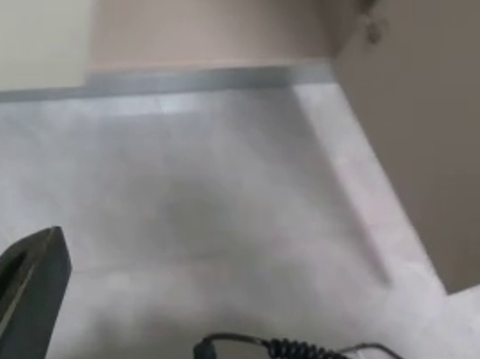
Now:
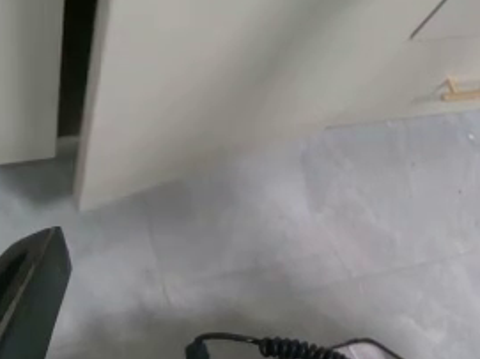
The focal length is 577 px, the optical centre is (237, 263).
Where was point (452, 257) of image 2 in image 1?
hidden
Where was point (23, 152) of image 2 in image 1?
[55, 81]
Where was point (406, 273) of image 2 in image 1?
hidden
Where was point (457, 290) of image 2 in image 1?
hidden
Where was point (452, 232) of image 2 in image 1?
hidden
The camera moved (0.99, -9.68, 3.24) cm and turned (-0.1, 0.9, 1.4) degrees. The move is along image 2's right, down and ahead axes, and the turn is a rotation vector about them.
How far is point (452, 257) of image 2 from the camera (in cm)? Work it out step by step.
Match in image 1: hidden, so can't triangulate
Estimated depth ≈ 100.9 cm
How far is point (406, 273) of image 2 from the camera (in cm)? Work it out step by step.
Match in image 1: hidden, so can't triangulate
Estimated depth ≈ 97.0 cm
